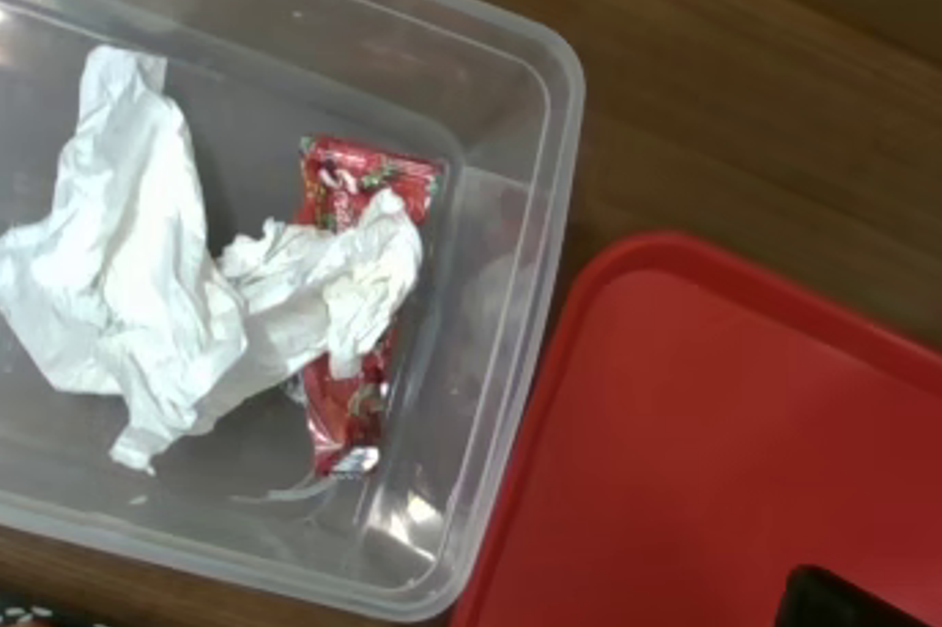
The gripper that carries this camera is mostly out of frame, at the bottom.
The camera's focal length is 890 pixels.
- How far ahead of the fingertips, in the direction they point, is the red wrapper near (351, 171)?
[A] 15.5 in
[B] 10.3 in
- B
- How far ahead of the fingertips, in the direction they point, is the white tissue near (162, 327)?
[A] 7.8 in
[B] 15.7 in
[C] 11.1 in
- A
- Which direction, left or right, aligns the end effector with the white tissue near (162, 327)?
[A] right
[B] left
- B
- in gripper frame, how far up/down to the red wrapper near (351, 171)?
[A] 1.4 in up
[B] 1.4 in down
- B
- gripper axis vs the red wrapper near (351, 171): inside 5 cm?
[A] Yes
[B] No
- A
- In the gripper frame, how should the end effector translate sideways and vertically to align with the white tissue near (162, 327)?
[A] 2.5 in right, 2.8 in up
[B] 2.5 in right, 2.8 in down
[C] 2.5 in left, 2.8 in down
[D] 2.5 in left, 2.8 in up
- C
